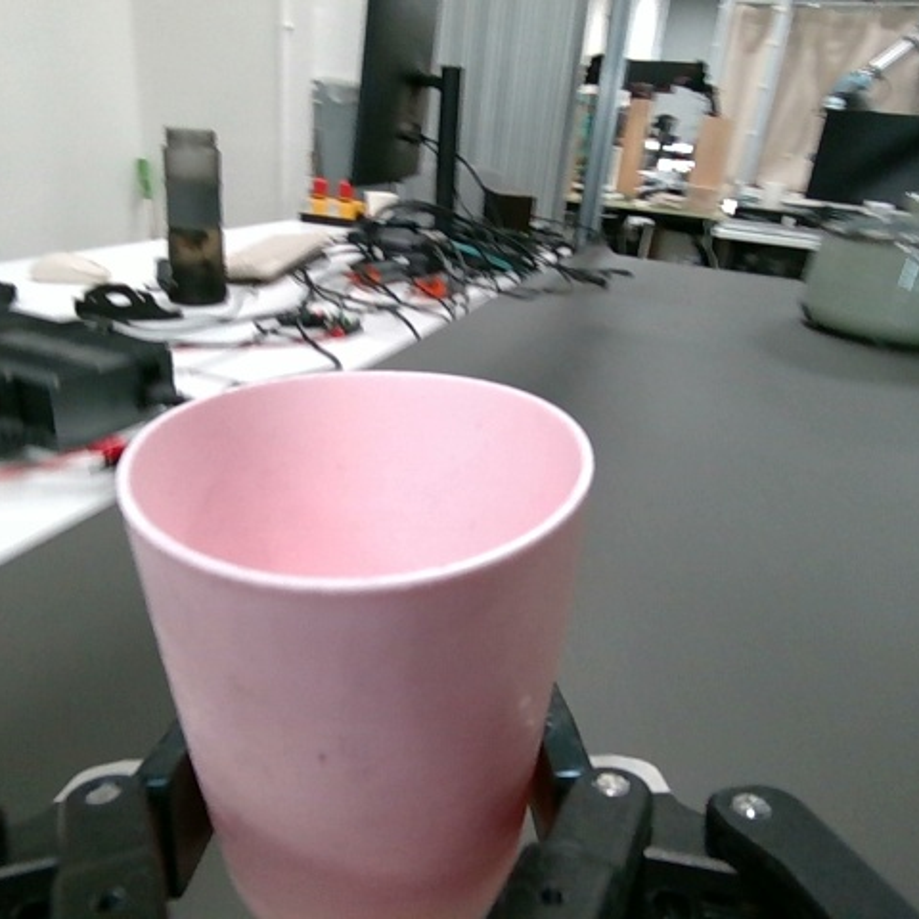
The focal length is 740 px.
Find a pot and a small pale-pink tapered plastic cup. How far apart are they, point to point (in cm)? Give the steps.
Pot: pixel (912, 278), depth ≈ 97.2 cm
Small pale-pink tapered plastic cup: pixel (355, 540), depth ≈ 13.7 cm
Offset in the image plane ≈ 70.5 cm
Depth offset = 97.2 - 13.7 = 83.5 cm
Distance = sqrt(offset in the image plane^2 + depth offset^2) = sqrt(70.5^2 + 83.5^2) = 109.3 cm
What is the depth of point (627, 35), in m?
1.50
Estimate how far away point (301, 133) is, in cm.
246.1
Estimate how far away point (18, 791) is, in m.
0.27
